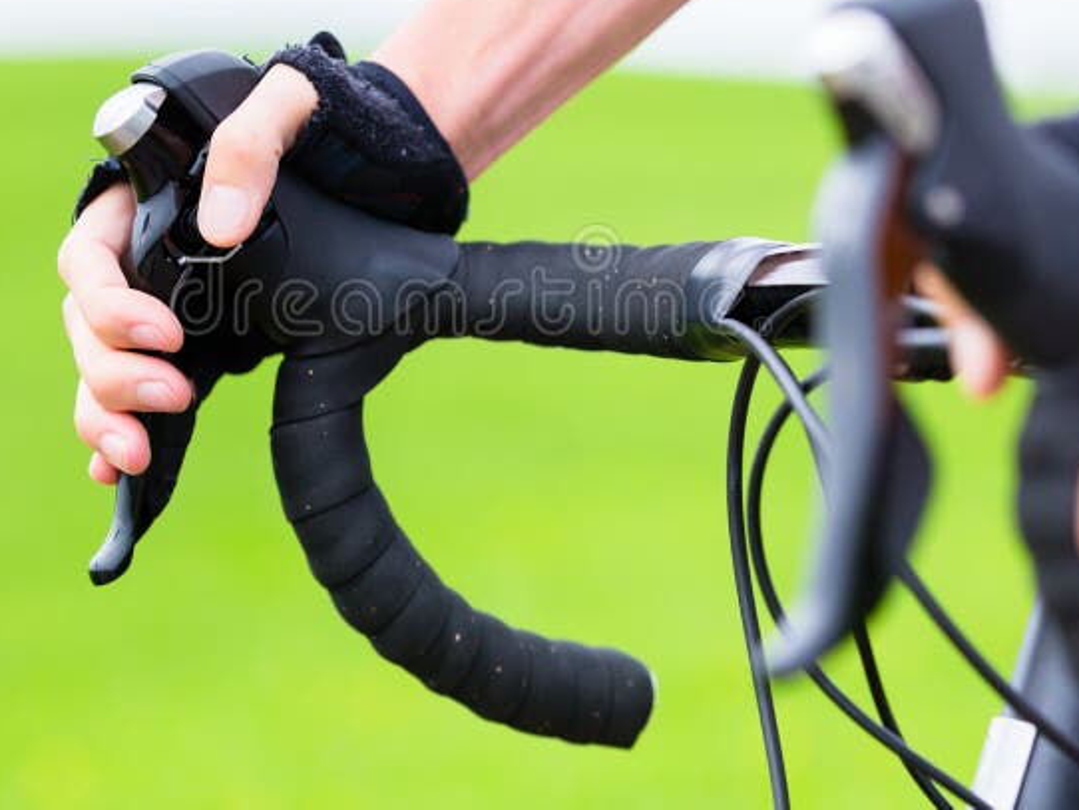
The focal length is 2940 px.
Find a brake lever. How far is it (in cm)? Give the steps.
Position in the image: (861, 337)
Opposite edges: (831, 647), (878, 32)
Size in the image = √((878 − 831)² + (647 − 32)²) = 617 px
Real size ≈ 13.0 cm
Distance from the camera = focal length × real size ÷ size in the image = 2940 × 13.0 ÷ 617 = 61.9 cm
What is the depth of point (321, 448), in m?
0.892
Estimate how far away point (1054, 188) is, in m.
0.633
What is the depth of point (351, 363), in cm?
90.1
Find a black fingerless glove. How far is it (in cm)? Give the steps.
Position in the image: (357, 144)
Opposite edges: (98, 164), (460, 168)
Size in the image = √((460 − 98)² + (168 − 164)²) = 362 px
Real size ≈ 11.1 cm
Distance from the camera = focal length × real size ÷ size in the image = 2940 × 11.1 ÷ 362 = 90.1 cm
